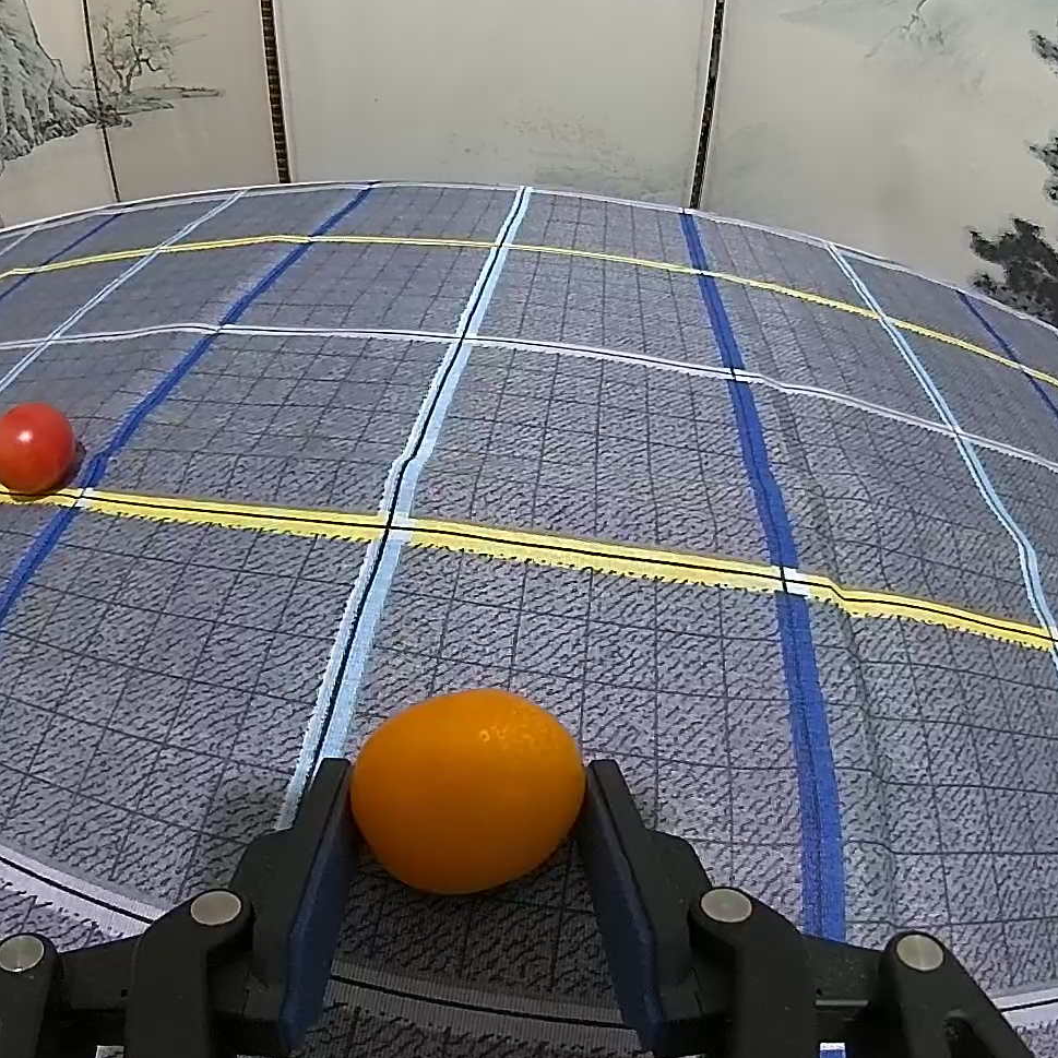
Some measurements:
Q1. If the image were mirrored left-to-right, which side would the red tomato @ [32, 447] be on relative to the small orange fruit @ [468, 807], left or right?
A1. right

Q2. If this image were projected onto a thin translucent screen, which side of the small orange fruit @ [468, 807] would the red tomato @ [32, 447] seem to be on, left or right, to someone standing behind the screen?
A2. right

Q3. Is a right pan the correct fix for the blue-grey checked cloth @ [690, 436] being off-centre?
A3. yes

